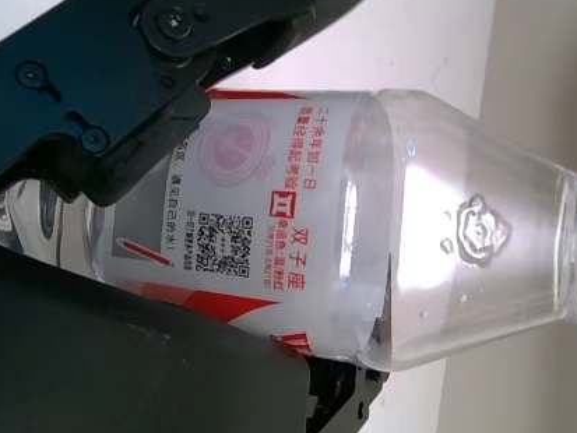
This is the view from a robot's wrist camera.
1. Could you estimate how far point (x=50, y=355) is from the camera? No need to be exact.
about 6 cm
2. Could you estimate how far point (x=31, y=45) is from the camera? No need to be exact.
about 7 cm
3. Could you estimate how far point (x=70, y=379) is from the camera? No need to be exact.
about 6 cm
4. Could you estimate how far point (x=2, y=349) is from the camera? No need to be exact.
about 5 cm
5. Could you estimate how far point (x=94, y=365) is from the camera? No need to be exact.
about 6 cm
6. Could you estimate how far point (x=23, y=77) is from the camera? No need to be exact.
about 7 cm
